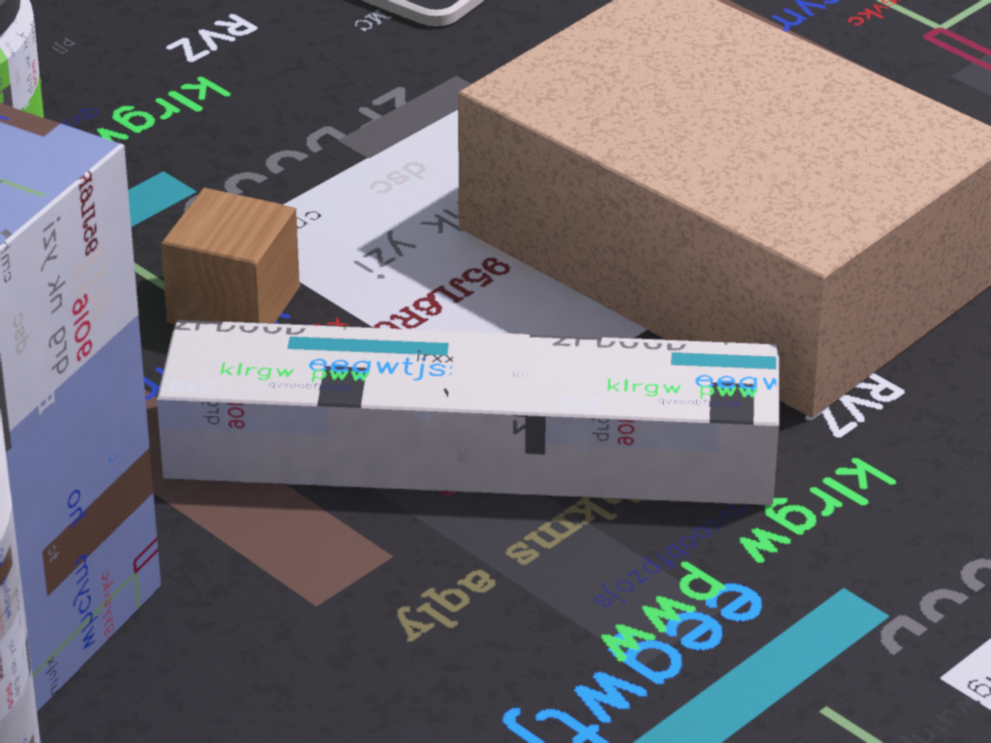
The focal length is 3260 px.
**Could you work out the distance between the box near (x=470, y=412) and the point at (x=844, y=261)? Tell me briefly.**
It's about 139mm.

**How far do you reckon the point at (x=969, y=339) is from the cube near (x=230, y=260)? Tell me briefly.**
About 269mm, straight-line.

**Which has the lower depth value, the point at (x=349, y=44) or the cube near (x=230, y=260)? Tell me briefly.**
The cube near (x=230, y=260) is closest.

**The box near (x=470, y=412) — depth? Tell me briefly.**
Around 1094mm.

